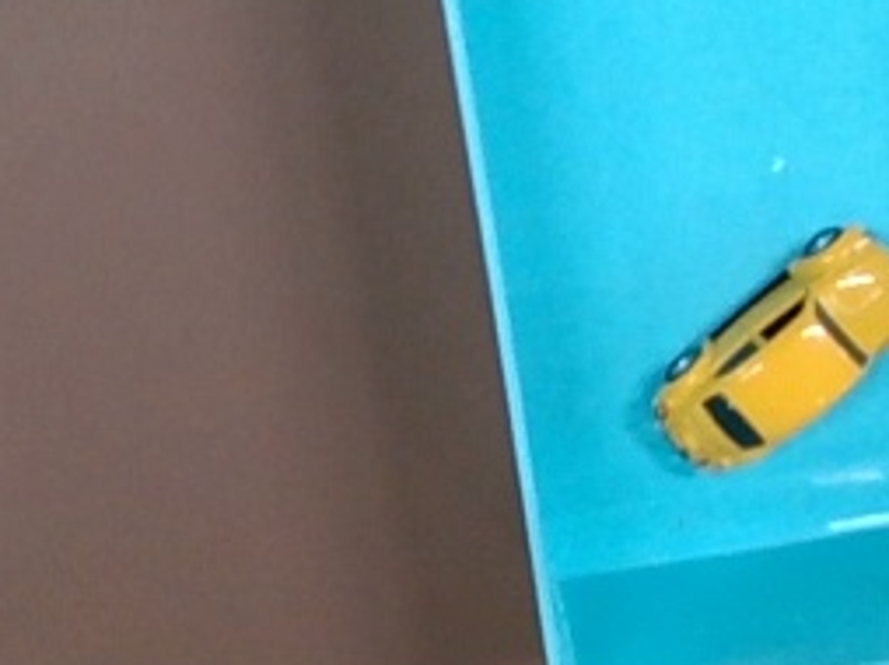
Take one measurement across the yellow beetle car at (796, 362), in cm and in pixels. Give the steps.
Actual size ≈ 4.9 cm
Edges: (746, 305), (834, 405)
Apparent size = √((834 − 746)² + (405 − 305)²) = 133 px
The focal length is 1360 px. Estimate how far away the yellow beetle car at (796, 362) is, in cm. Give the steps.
Depth = focal length × actual size / apparent size = 1360 × 4.9 / 133 = 50.1 cm
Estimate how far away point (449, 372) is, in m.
0.541
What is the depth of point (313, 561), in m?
0.558
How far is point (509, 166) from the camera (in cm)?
52.6
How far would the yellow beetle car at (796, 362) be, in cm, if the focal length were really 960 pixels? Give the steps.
Depth = focal length × actual size / apparent size = 960 × 4.9 / 133 = 35.4 cm
